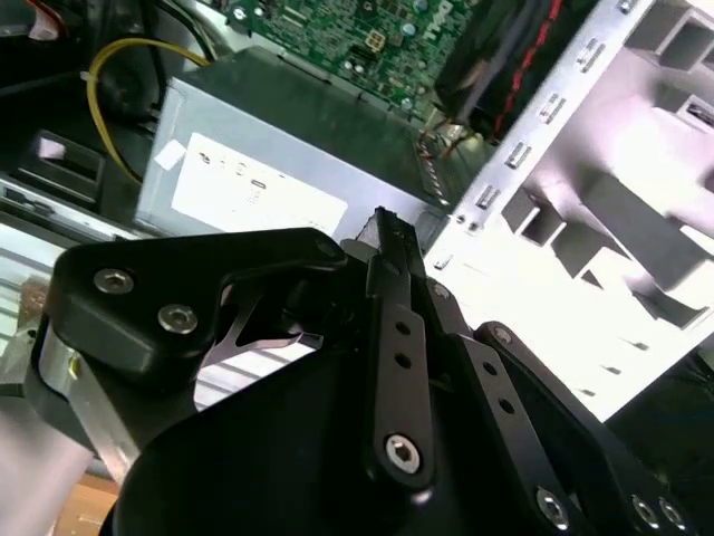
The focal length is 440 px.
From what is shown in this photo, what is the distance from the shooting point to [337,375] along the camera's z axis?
8.5cm

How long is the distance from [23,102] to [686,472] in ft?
8.077

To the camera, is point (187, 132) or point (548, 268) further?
point (548, 268)

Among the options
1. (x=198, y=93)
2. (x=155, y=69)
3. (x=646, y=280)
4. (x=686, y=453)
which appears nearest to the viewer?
(x=198, y=93)

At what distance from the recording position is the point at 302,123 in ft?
0.731

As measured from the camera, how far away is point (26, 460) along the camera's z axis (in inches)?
15.21

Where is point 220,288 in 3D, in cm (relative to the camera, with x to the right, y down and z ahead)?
(-2.7, 0.5, 8.8)

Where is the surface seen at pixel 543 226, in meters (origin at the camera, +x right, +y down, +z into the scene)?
(0.152, -0.031, 0.355)

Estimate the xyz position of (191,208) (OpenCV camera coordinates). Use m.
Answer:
(-0.083, -0.028, 0.222)

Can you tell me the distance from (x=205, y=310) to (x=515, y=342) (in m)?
0.083

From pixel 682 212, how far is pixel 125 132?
1.506 ft

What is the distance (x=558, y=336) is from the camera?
0.456 m

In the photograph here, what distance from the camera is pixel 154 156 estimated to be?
0.209 m

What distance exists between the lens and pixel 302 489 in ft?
0.203

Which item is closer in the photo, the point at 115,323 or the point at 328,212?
the point at 115,323

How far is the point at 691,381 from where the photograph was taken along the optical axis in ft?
4.150

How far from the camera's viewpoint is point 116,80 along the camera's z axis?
1.101 feet

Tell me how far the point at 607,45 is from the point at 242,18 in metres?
0.237

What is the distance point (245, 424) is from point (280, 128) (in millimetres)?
161

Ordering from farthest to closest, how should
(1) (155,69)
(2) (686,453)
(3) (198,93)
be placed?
(2) (686,453), (1) (155,69), (3) (198,93)

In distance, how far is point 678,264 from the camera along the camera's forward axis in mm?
251

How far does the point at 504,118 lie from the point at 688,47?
0.195 metres

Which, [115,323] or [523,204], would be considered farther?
[523,204]
